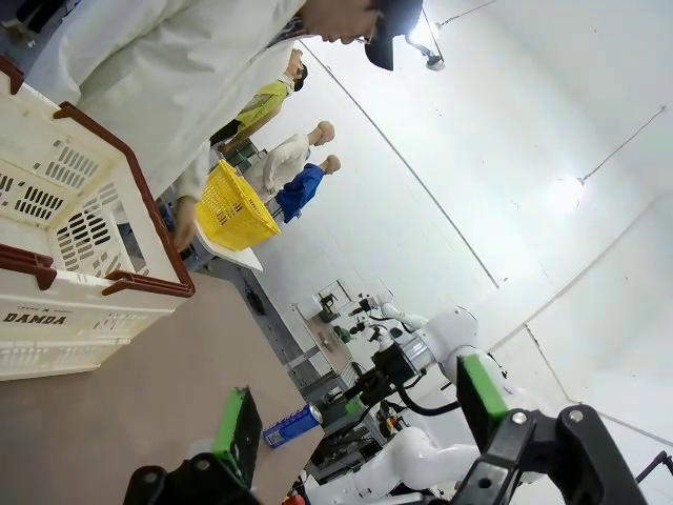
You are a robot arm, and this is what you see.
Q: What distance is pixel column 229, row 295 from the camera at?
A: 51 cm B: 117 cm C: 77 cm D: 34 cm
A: B: 117 cm
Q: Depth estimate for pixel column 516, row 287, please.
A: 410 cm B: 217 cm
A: A: 410 cm
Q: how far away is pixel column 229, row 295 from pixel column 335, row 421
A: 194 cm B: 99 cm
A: A: 194 cm
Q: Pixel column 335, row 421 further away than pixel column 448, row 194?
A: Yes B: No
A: B: No
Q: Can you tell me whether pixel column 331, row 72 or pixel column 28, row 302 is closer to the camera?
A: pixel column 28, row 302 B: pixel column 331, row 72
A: A: pixel column 28, row 302
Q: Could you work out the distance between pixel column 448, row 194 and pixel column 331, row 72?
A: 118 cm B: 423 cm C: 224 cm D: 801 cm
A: C: 224 cm
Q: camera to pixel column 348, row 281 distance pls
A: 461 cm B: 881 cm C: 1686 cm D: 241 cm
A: A: 461 cm
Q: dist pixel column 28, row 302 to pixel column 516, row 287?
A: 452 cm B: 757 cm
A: A: 452 cm
